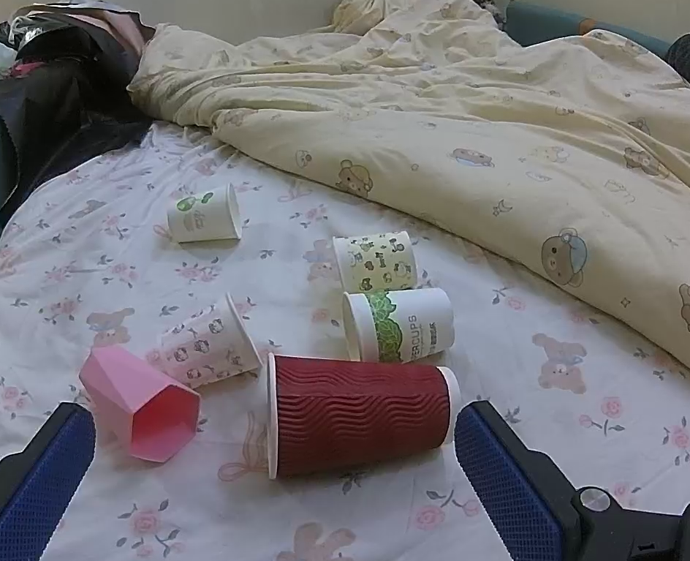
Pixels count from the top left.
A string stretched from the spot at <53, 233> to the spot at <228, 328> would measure 38.9 centimetres.
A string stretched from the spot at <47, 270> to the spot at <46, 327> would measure 11.3 centimetres.
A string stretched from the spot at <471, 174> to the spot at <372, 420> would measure 32.1 centimetres.
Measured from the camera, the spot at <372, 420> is 27.3 centimetres away.
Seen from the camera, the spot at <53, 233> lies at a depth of 53.5 centimetres.
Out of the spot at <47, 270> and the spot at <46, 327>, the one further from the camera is the spot at <47, 270>.
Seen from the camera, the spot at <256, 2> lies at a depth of 137.5 centimetres.
